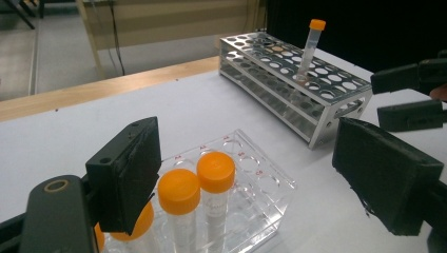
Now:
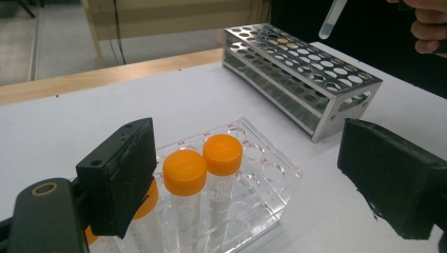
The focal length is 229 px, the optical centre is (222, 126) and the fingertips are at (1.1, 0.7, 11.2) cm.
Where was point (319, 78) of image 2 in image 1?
[315, 85]
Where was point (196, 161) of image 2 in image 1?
[190, 180]
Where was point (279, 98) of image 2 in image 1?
[276, 106]
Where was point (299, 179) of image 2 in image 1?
[294, 190]
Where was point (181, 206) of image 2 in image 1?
[178, 221]
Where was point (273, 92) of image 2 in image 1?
[269, 99]
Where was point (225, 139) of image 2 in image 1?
[218, 157]
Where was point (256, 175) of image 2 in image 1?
[253, 186]
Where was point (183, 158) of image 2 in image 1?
[177, 178]
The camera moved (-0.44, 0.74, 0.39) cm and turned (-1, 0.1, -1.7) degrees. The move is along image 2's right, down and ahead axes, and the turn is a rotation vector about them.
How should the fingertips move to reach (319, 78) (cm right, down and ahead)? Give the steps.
Same point in image 1: (315, 85)
Lens distortion: small
Without the rotation = (315, 85) rotated by (1, -0.1, 1.7) degrees = (316, 84)
Disparity in y = 84 - 78 = 6 px, too small to triangulate
Estimated depth ~ 29.3 cm
Right of the camera = (x - centre x) * depth / focal length = (319 - 222) * 29.3 / 229 = 12.4 cm
Down from the camera = (y - centre y) * depth / focal length = (78 - 126) * 29.3 / 229 = -6.1 cm
From the fingertips = (right, down, depth) - fingertips = (12.4, -6.1, 29.3) - (1.1, 0.7, 11.2) = (11.3, -6.8, 18.1) cm
Between the fingers? no
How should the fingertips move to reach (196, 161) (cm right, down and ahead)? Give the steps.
Same point in image 1: (190, 180)
Lens distortion: small
Without the rotation = (190, 180) rotated by (1, -0.1, 1.7) degrees = (188, 175)
Disparity in y = 175 - 161 = 14 px
Pixels from centre = 175 - 126 = 49 px
Depth = (focal length * move down - pixels from centre * move ahead) / disparity = (229 * 0.74 - 49 * 0.39) / 14 = (169.46 - 19.11) / 14 = 150.35 / 14 = 10.7 cm
Right of the camera = (x - centre x) * depth / focal length = (196 - 222) * 10.7 / 229 = -1.2 cm
Down from the camera = (y - centre y) * depth / focal length = (161 - 126) * 10.7 / 229 = 1.6 cm
From the fingertips = (right, down, depth) - fingertips = (-1.2, 1.6, 10.7) - (1.1, 0.7, 11.2) = (-2.3, 0.9, -0.5) cm
Between the fingers? maybe
